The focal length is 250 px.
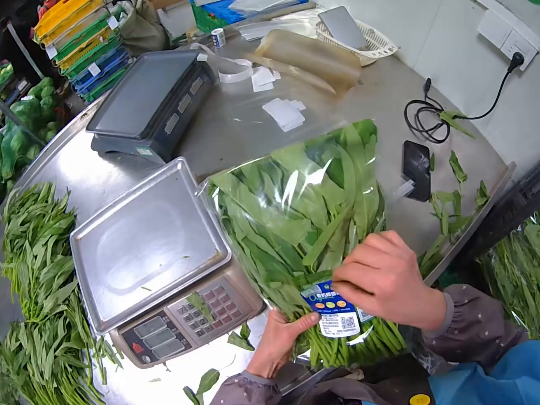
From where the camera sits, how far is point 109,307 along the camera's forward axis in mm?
384

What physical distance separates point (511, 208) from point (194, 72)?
0.90 metres

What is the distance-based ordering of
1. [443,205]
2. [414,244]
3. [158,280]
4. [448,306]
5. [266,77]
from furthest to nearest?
[414,244], [266,77], [443,205], [158,280], [448,306]

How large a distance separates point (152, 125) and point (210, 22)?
94.6 centimetres

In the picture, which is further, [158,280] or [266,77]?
[266,77]

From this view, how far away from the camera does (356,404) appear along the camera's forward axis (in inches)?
8.54

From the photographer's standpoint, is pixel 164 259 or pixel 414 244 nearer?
pixel 164 259

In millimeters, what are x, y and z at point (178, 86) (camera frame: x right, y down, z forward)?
(-243, -305, 583)

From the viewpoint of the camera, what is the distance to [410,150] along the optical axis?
0.59 m

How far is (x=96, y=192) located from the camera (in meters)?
0.64

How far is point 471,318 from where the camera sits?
18.7 centimetres

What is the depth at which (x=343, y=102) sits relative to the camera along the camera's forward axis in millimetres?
691

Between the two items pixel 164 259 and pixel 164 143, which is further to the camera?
pixel 164 143

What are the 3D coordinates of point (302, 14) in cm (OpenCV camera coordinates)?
(12.1, -82.0, 86.7)

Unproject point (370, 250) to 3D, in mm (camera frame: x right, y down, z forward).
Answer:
(105, 49, 245)

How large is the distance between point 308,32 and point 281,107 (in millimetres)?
414

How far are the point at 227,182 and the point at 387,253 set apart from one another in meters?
0.20

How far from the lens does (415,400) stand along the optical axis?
173mm

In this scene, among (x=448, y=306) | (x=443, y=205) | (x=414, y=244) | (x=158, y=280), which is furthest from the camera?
(x=414, y=244)

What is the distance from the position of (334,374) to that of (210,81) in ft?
2.67

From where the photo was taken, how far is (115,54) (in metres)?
1.13

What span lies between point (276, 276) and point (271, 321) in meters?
0.09

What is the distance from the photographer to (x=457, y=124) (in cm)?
62.7
